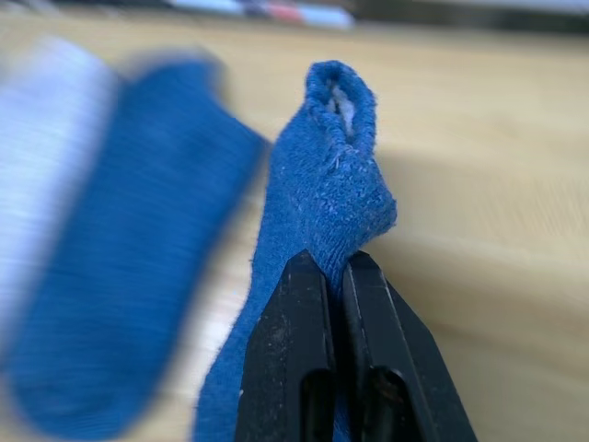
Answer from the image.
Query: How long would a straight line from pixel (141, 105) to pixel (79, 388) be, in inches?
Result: 5.2
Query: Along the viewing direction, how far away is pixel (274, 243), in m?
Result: 0.116
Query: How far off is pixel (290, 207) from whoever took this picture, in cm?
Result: 10.4
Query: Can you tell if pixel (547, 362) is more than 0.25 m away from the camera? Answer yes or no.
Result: no
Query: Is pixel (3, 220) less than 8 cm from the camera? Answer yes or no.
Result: no
